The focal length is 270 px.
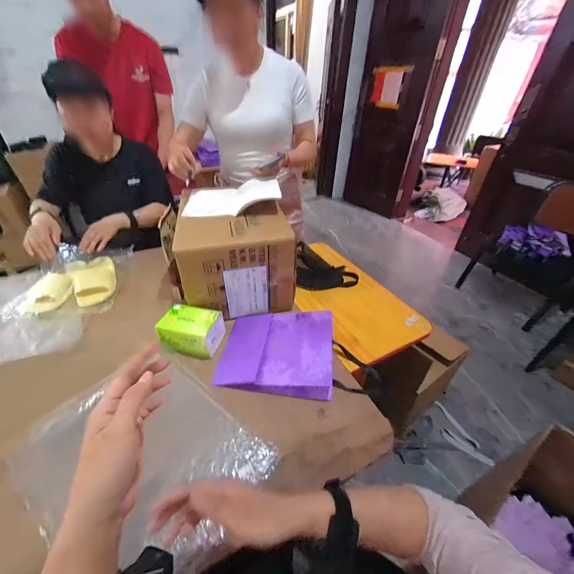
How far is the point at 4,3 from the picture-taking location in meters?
1.46

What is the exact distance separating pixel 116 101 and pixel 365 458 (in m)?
1.62

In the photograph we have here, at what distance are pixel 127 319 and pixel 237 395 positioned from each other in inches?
15.41

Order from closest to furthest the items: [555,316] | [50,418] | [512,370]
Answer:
[50,418]
[512,370]
[555,316]

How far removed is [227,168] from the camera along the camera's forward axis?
1018mm

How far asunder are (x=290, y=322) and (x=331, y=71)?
99.03 inches

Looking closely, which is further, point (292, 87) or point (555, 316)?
point (555, 316)

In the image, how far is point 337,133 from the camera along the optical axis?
2.52m

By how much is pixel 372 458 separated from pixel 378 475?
652 mm

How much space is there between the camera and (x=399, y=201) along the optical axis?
243.6 cm

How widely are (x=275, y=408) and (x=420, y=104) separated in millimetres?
2321

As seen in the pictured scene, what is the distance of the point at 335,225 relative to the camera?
2.59 metres

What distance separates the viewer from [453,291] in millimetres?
1841

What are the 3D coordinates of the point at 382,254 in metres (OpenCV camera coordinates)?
(0.809, -0.276, 2.303)

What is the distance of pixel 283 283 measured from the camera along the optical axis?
0.72m

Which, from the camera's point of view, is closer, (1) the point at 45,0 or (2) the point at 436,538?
(2) the point at 436,538

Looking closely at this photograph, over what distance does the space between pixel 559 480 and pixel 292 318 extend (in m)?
0.76

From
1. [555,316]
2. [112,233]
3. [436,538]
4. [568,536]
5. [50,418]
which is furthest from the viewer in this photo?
[555,316]

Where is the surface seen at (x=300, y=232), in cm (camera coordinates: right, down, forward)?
(6.1, -24.0, 120.2)

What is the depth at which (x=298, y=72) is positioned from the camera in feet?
2.78

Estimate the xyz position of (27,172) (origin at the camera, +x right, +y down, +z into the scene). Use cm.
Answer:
(-166.0, -73.3, 173.8)

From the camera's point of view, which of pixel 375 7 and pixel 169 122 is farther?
pixel 375 7

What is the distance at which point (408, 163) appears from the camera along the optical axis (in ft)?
7.16
